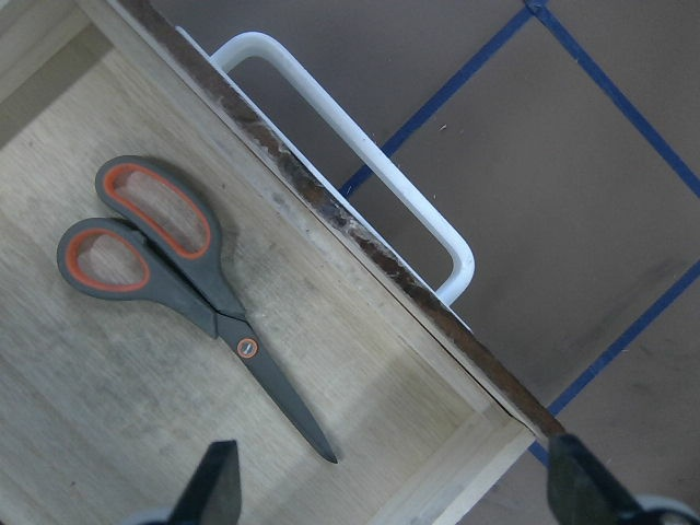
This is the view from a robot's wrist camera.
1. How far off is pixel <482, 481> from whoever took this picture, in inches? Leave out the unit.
9.6
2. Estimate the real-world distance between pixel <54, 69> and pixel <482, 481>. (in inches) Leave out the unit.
11.8
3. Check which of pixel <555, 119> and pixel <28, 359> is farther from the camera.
pixel <555, 119>
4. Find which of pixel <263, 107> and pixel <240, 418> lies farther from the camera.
pixel <263, 107>
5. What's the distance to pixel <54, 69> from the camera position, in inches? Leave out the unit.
10.3
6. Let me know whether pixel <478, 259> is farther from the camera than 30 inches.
no
